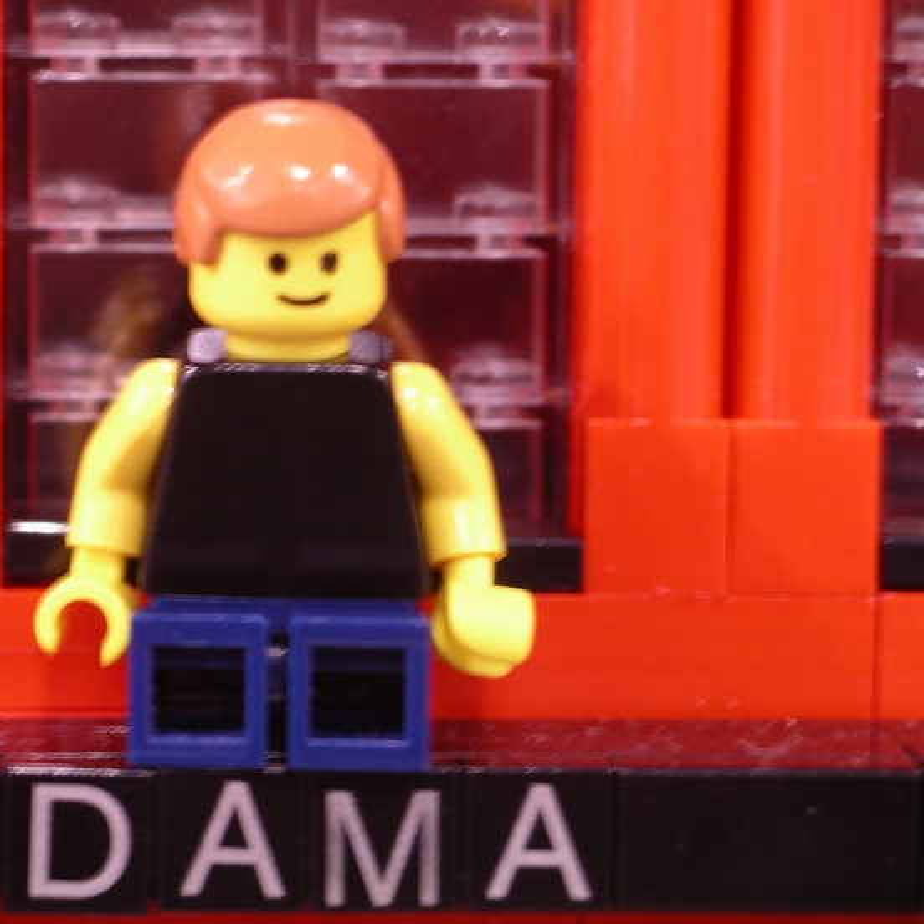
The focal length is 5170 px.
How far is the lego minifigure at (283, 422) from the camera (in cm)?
27.4
